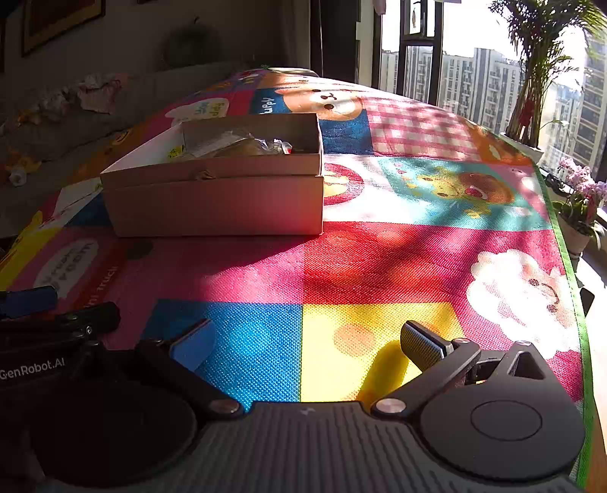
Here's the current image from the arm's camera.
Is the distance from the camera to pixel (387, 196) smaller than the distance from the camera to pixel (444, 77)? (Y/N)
Y
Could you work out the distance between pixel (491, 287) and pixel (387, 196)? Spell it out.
six inches
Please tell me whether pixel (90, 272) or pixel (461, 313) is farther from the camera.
pixel (90, 272)
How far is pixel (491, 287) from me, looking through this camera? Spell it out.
seven inches
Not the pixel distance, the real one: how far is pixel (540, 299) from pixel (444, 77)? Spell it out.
one hundred twenty-two inches
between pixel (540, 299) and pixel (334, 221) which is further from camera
pixel (334, 221)
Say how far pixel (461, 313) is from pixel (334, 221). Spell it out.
five inches
